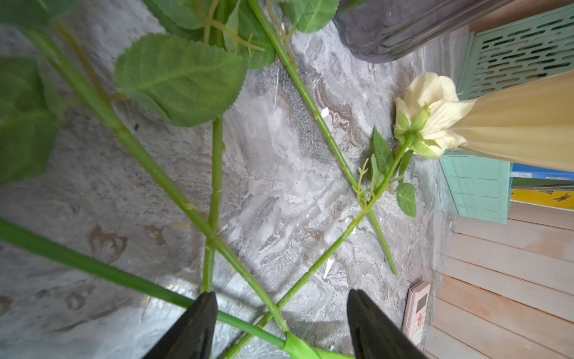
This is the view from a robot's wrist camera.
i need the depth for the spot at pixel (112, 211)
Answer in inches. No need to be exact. approx. 3 in
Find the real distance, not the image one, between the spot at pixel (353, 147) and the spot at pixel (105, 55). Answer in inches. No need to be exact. approx. 7 in
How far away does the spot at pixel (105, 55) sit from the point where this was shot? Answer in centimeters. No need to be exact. approx. 8 cm
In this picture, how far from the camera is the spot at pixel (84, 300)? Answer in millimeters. approx. 82 mm
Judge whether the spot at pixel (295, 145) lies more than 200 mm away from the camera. no
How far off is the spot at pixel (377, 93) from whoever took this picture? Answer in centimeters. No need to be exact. approx. 20 cm
